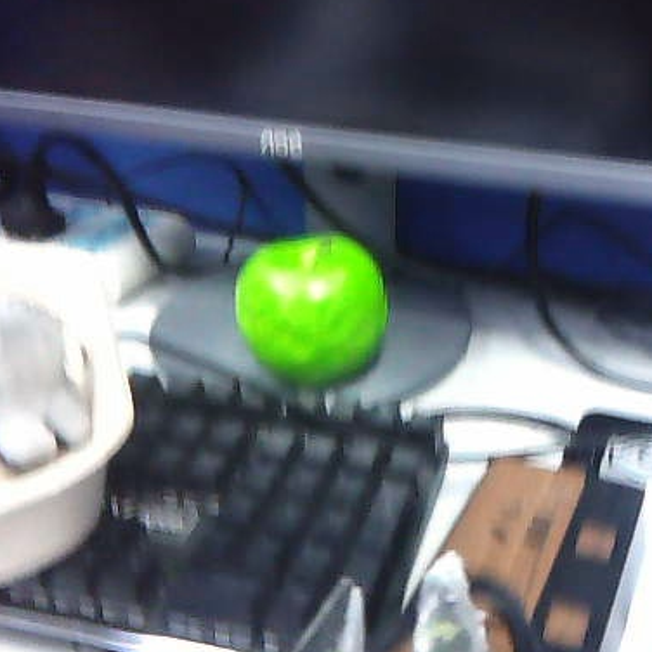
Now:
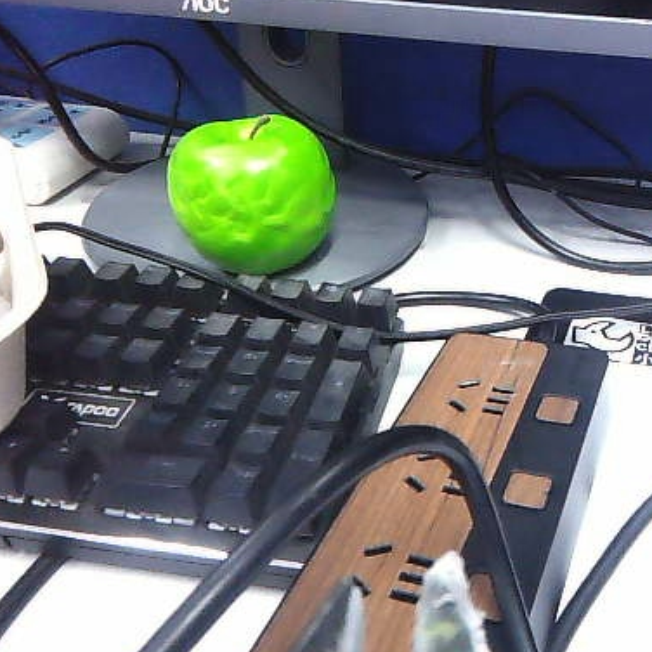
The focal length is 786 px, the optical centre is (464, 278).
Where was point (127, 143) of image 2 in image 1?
[194, 249]
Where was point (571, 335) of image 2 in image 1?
[607, 460]
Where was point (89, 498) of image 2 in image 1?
[155, 613]
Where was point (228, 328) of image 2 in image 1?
[286, 447]
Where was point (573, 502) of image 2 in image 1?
[609, 640]
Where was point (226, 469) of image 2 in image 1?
[282, 590]
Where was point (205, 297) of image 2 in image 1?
[265, 414]
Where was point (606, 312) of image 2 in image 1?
[641, 438]
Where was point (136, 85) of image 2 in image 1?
[204, 194]
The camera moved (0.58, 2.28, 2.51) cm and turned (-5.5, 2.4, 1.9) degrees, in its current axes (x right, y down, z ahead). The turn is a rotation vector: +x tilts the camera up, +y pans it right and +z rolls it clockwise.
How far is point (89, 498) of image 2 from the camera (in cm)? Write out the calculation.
In image 1: (155, 613)
Lens distortion: small
With the camera's turn undone = (155, 613) rotated by (5.5, -2.4, -1.9) degrees = (138, 542)
Shift in x = 138 - 89 = 49 px
Pixels from centre = 138 - 464 = -326 px
Depth = (focal length · move right - pixels from centre · move ahead) / shift = (786 · 0.58 - (-326) · 2.51) / 49 = (455.88 - (-818.26)) / 49 = 1274.14 / 49 = 26.0 cm
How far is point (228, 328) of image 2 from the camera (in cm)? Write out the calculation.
In image 1: (286, 447)
Lens distortion: small
With the camera's turn undone = (286, 447) rotated by (5.5, -2.4, -1.9) degrees = (259, 377)
Shift in y = 377 - 328 = 49 px
Pixels from centre = 377 - 278 = 99 px
Depth = (focal length · move down - pixels from centre · move ahead) / shift = (786 · 2.28 - 99 · 2.51) / 49 = (1792.08 - 248.49) / 49 = 1543.59 / 49 = 31.5 cm
